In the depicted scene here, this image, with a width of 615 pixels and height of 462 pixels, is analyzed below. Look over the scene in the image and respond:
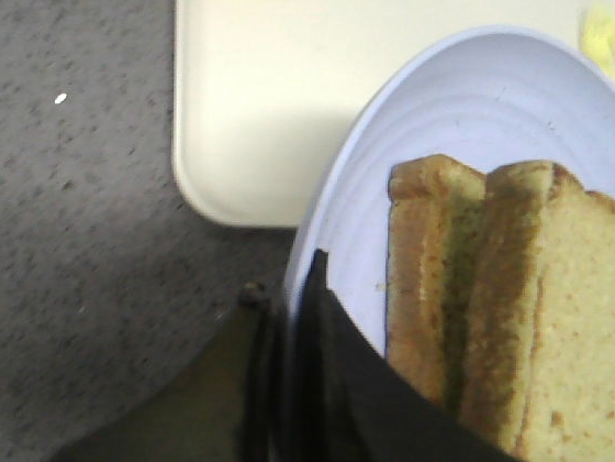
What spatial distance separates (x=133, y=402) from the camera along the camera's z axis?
0.23m

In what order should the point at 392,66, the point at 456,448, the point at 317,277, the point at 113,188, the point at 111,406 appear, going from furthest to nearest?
the point at 392,66, the point at 113,188, the point at 111,406, the point at 317,277, the point at 456,448

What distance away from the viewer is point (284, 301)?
12.1 centimetres

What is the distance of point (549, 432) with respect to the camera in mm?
147

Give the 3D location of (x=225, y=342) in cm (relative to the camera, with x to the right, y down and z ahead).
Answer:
(-1.4, 1.9, 9.5)

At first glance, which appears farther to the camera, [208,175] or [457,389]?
[208,175]

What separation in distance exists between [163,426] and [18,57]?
0.25 m

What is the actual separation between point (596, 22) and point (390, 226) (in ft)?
1.18

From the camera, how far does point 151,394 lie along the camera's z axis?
23.5 cm

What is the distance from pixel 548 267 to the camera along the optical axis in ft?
0.50

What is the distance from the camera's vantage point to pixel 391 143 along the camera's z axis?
18.1cm

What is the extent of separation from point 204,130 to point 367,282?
0.14 metres

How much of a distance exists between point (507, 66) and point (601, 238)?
0.06 m

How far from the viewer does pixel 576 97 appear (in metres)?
0.20

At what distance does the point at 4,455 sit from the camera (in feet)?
0.69

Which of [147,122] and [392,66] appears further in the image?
[392,66]

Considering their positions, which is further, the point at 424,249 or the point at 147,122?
the point at 147,122

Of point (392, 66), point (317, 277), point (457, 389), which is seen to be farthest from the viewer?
point (392, 66)

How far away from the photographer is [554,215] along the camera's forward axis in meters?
0.16

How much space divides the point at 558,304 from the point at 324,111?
0.19 meters

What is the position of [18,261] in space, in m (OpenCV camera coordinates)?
(-0.125, 0.013, 0.232)

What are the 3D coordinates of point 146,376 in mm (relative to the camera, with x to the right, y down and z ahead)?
(-70, 63, 237)

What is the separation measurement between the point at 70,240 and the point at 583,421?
208 millimetres
